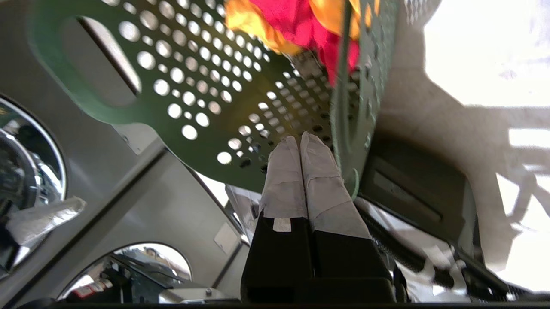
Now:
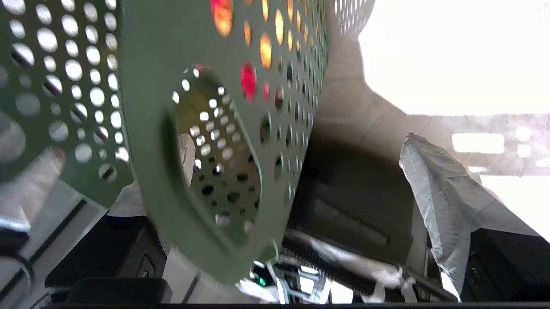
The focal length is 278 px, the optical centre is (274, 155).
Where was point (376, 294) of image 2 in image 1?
[425, 271]
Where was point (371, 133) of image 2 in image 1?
[423, 125]
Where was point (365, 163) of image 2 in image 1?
[415, 154]
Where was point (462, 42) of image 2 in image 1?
[531, 31]
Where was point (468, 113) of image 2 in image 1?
[528, 105]
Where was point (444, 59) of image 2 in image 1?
[509, 49]
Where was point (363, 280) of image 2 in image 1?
[414, 255]
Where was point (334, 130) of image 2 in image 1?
[385, 121]
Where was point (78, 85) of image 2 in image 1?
[180, 51]
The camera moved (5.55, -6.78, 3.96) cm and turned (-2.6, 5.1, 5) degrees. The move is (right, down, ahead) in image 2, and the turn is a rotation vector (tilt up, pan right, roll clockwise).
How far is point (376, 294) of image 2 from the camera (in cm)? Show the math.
Match in image 1: (425, 271)
Lens distortion: small
Without the rotation = (425, 271) rotated by (2.6, -5.1, -5) degrees = (401, 240)
Disparity in y = 240 − 294 = -54 px
Pixels from centre = 240 − 155 = 85 px
Depth = (focal length × move down − pixels from centre × move ahead) / disparity = (278 × (-6.78) − 85 × 3.96) / (-54) = (-1884.84 − 336.6) / (-54) = -2221.44 / (-54) = 41.1 cm
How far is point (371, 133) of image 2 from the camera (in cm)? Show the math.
Match in image 1: (423, 125)
Lens distortion: small
Without the rotation = (423, 125) rotated by (2.6, -5.1, -5) degrees = (390, 102)
Disparity in y = 102 − 133 = -31 px
Pixels from centre = 102 − 155 = -53 px
Depth = (focal length × move down − pixels from centre × move ahead) / disparity = (278 × (-6.78) − (-53) × 3.96) / (-31) = (-1884.84 − (-209.88)) / (-31) = -1674.96 / (-31) = 54.0 cm
